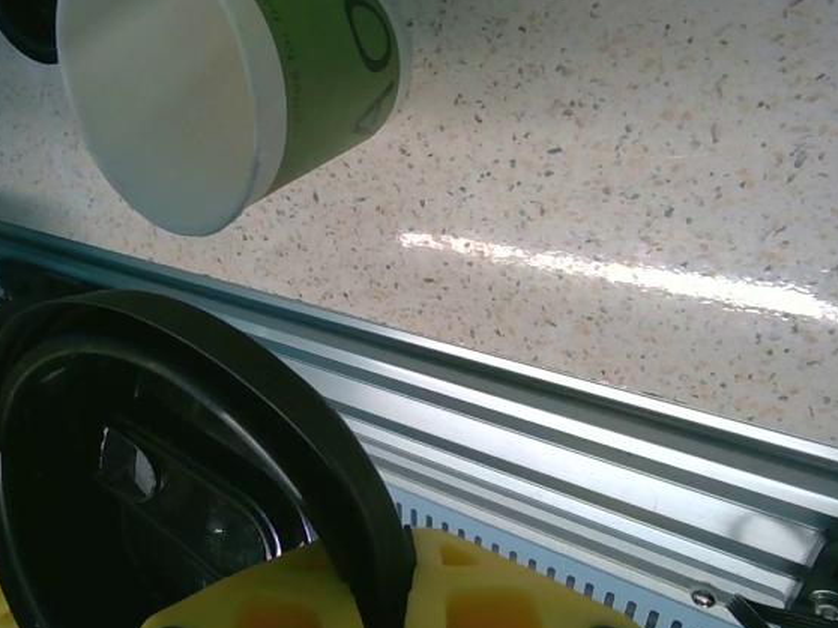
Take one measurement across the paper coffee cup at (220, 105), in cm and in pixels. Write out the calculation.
True span ≈ 12.2 cm
Opposite edges: (72, 105), (398, 105)
Span in pixels = 398 - 72 = 326 px
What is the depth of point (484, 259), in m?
0.265
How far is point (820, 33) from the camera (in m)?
0.172
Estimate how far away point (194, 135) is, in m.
0.189
